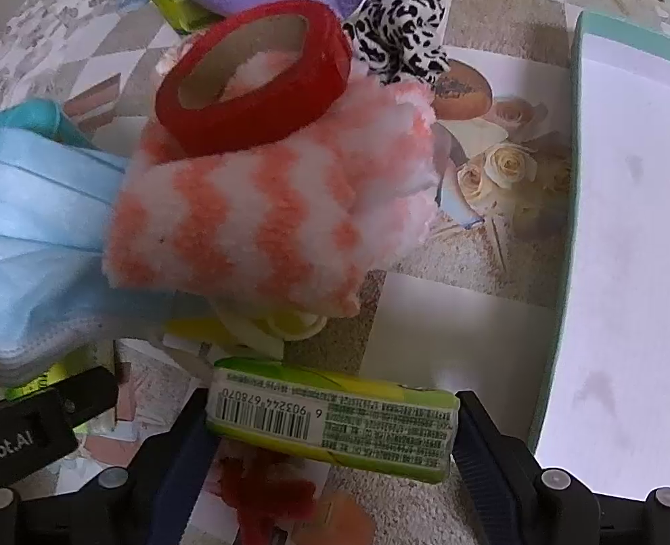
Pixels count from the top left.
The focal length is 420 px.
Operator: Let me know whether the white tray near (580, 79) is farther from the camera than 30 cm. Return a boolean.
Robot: False
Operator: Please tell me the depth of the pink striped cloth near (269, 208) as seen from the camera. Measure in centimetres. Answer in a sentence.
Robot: The z-distance from the camera to the pink striped cloth near (269, 208) is 9 cm.
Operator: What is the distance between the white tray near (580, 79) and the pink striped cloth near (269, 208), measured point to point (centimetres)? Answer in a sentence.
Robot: The distance separating the white tray near (580, 79) and the pink striped cloth near (269, 208) is roughly 13 cm.
